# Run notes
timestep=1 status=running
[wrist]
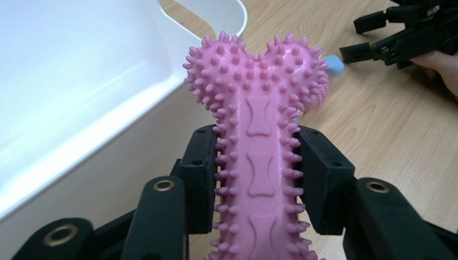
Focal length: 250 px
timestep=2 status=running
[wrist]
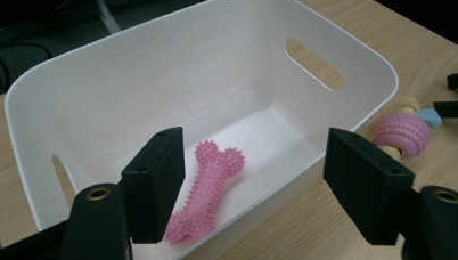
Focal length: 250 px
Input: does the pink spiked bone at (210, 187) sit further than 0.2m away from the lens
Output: yes
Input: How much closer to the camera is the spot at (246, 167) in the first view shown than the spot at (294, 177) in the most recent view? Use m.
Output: 0.066m
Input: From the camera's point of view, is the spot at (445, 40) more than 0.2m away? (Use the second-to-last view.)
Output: yes
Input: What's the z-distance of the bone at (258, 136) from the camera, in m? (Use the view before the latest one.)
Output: roughly 0.080m
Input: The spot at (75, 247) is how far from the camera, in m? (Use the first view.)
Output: roughly 0.050m
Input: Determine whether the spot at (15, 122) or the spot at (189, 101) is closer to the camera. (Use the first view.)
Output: the spot at (189, 101)
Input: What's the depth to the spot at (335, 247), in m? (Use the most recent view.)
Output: roughly 0.258m
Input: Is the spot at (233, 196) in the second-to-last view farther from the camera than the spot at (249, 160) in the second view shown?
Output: no
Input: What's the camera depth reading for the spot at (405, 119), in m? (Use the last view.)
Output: roughly 0.282m
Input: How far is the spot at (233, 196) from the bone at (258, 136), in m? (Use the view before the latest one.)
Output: roughly 0.021m
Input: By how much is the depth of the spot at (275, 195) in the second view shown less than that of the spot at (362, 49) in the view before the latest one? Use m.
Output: 0.167m
